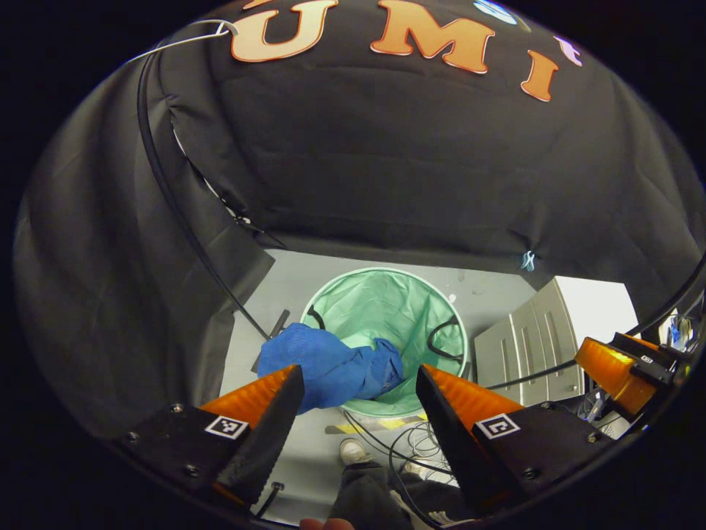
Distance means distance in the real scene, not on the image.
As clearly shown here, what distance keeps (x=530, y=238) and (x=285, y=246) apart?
125.8 cm

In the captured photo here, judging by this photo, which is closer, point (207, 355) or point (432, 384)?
point (432, 384)

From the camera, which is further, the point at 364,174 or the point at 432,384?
the point at 364,174

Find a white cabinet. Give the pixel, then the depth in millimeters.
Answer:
[554, 324], 440 millimeters

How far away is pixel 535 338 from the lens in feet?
1.650

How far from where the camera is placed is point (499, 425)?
58 millimetres

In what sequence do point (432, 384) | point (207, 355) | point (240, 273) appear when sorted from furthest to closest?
point (240, 273) > point (207, 355) > point (432, 384)

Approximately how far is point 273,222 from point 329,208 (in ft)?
0.930

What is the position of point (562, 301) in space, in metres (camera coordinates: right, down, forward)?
(0.553, 0.107, 0.430)

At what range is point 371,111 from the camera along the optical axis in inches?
22.57

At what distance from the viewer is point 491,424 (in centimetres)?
6.0

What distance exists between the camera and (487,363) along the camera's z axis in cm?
73.5

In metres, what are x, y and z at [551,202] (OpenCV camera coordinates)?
(0.883, -0.326, 0.737)

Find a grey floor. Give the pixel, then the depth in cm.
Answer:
[309, 267], 114.4 cm

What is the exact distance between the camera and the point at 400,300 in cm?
69.6

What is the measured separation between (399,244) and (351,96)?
75.3 cm

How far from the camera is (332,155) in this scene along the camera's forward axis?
2.362ft

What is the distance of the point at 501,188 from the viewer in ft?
2.453

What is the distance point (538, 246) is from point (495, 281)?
0.346m

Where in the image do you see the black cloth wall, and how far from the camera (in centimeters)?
(408, 161), 72.2 centimeters
